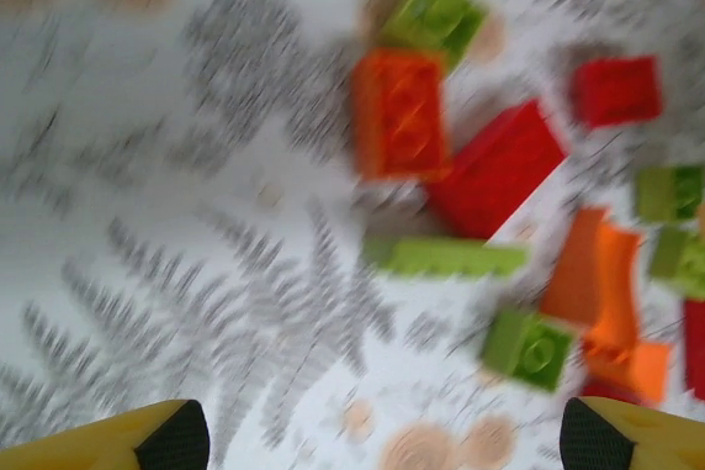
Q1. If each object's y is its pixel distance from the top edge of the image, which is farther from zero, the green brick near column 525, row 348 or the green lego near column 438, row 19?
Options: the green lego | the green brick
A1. the green brick

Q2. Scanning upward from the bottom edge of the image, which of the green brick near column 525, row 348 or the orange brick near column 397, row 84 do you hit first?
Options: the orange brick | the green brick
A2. the green brick

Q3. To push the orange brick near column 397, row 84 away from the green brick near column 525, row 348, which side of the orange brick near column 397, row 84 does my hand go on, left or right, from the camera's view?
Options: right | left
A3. right

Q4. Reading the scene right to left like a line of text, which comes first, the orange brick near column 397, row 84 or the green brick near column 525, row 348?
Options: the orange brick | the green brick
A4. the green brick

